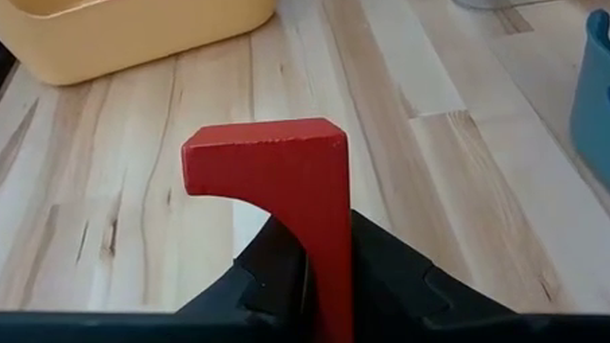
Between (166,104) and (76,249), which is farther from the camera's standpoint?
(166,104)

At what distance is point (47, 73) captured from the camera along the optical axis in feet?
1.21

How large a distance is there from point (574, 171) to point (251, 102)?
231 millimetres

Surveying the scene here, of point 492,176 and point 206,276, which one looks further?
point 492,176

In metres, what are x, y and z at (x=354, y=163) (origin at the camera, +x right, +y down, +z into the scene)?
(0.033, -0.006, 0.302)

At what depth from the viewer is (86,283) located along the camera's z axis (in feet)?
0.86

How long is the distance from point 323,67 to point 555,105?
176 millimetres

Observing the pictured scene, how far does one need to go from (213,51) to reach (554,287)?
0.32 metres

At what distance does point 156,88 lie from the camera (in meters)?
0.37

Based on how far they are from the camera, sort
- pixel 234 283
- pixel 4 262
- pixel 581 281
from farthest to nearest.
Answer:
pixel 4 262 → pixel 581 281 → pixel 234 283

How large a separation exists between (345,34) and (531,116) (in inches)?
6.78

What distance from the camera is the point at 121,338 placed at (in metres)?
0.04

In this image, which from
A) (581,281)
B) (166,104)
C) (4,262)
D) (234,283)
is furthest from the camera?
(166,104)

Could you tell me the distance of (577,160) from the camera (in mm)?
287

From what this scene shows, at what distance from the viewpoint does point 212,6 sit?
36.6 cm

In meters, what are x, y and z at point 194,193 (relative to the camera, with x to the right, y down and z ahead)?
(-0.021, 0.004, 0.080)

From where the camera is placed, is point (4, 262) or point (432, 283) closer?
point (432, 283)

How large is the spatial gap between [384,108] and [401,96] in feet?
0.06

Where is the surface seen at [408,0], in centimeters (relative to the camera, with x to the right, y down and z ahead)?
(10.1, -16.7, 42.3)

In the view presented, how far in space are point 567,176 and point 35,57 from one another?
1.348 ft

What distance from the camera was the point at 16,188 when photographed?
31.5cm

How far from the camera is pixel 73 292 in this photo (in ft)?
0.85

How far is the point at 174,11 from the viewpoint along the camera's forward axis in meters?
0.36
